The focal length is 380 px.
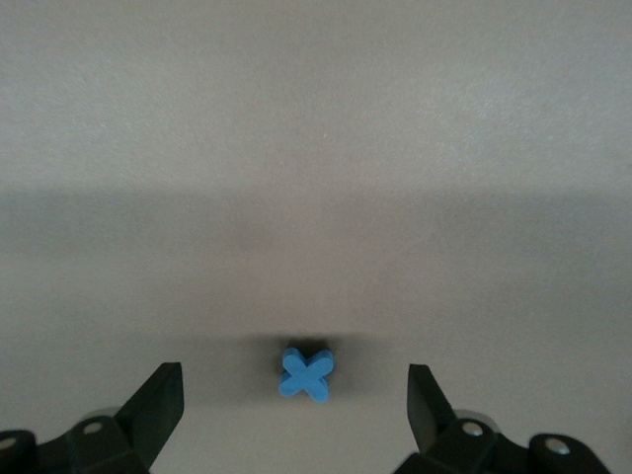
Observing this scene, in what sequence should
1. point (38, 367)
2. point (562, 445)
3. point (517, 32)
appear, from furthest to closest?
point (38, 367) > point (517, 32) > point (562, 445)

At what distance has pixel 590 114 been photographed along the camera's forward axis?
0.558ft

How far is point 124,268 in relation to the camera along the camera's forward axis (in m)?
0.18

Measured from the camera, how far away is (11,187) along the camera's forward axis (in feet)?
0.56

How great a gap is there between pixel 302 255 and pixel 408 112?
0.08m

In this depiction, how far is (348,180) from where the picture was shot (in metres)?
0.17

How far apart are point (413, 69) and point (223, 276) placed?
12.6 cm

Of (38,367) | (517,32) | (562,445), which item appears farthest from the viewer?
(38,367)

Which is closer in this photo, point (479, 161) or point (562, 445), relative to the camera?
point (562, 445)

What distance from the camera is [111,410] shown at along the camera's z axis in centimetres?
18.9

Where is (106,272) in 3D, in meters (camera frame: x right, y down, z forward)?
(-0.100, 0.014, 0.179)

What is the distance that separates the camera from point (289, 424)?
0.19 meters

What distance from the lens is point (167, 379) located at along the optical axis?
0.14m

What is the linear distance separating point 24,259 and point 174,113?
0.10 meters

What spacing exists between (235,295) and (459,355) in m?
0.11

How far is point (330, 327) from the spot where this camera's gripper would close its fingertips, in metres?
0.03

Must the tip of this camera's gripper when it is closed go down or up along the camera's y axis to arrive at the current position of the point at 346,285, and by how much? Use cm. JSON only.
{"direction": "up", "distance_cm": 4.1}

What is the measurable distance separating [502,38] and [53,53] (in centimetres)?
19.3

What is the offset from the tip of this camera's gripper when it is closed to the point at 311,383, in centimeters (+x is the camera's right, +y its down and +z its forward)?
(0.7, 0.4, 1.4)

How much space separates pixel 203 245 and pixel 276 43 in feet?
0.31

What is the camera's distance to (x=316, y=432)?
0.638 feet

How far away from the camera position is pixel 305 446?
0.642 ft

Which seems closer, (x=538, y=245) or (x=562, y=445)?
(x=562, y=445)

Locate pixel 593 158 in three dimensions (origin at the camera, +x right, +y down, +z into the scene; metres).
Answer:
(0.126, -0.038, 0.173)

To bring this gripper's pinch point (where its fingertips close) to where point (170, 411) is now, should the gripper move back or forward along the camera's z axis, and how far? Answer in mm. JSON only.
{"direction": "back", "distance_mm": 25}

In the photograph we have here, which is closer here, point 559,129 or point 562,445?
point 562,445

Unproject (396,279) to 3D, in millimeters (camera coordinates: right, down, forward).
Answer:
(37, 18, 182)
